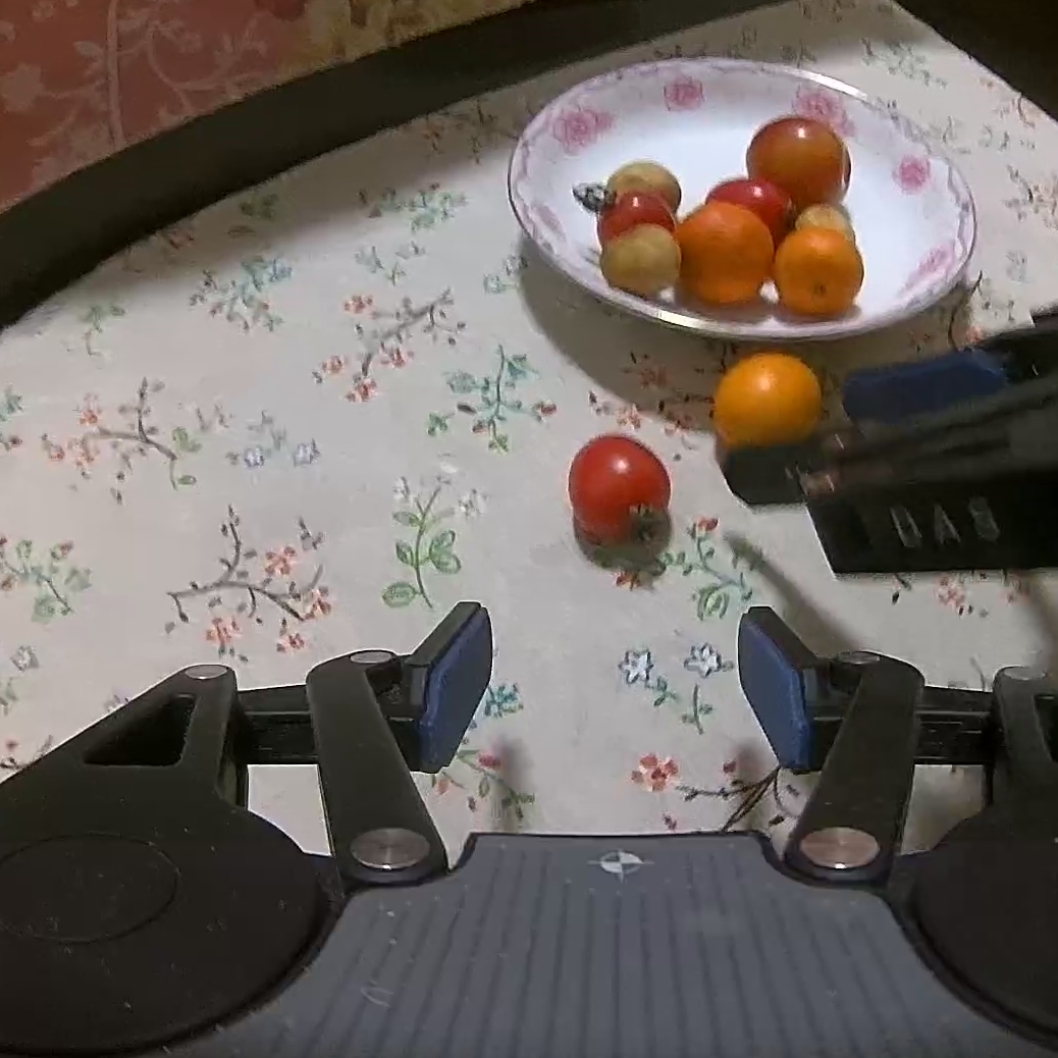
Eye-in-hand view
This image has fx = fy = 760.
How wide is the orange @ (x=726, y=247) from the gripper's point of view, in millimetres? Roughly is fine. Answer in JSON. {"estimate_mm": 32}
How wide is the red tomato @ (x=619, y=481) from the gripper's point of view, in millimetres? Roughly is fine. Answer in JSON. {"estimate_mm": 28}
Could you estimate how far the flowered white plate @ (x=692, y=118) is from the camera, in millimetres? Roughly is fine. Answer in JSON. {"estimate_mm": 331}
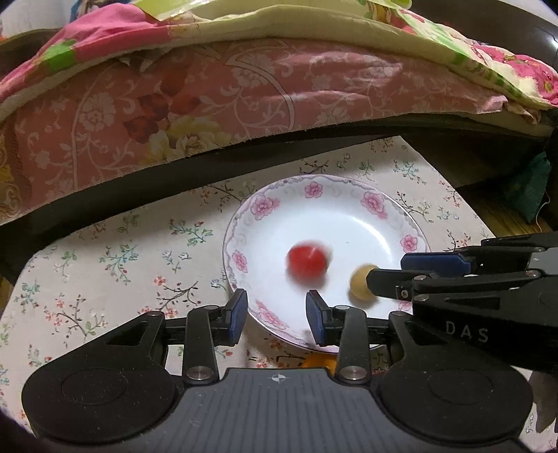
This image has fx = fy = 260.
How wide is the cherry tomato @ (x=307, y=260) from the gripper's point of view, in millimetres? Roughly is fine. Answer in JSON. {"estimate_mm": 34}
Could you estimate how far the small yellow-brown fruit @ (x=359, y=288) is from the camera, in millimetres? Roughly is fine. Answer in JSON. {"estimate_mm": 198}
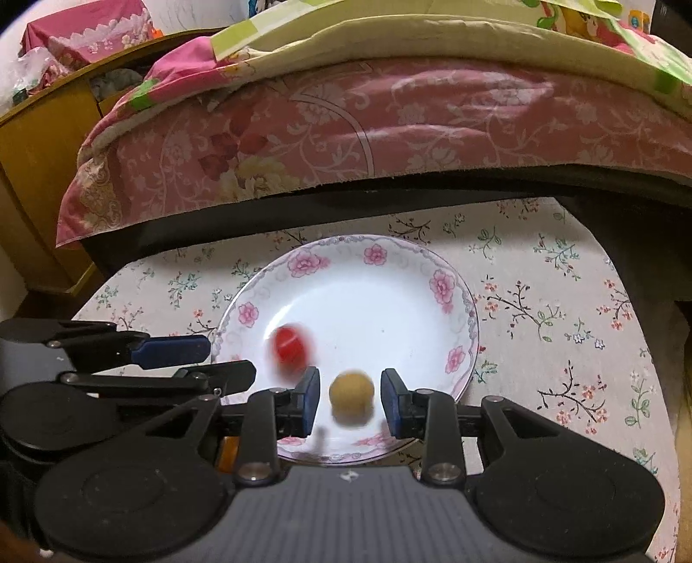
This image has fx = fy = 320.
Could you estimate how far the cherry tomato @ (x=289, y=344) is from the camera, in millimetres? Roughly is fine. Answer in JSON. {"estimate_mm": 203}
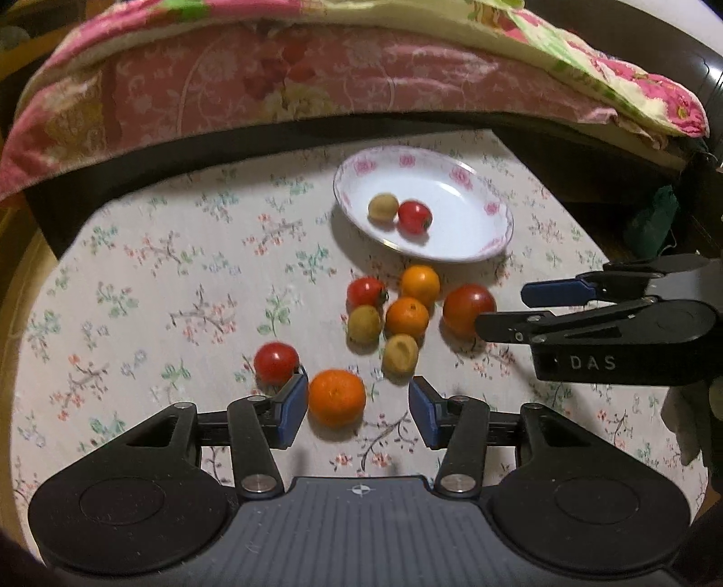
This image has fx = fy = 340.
Could you estimate how far the red tomato @ (x=365, y=290) is from the camera, in millimetres? Roughly is fine. Answer in JSON. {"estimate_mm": 244}
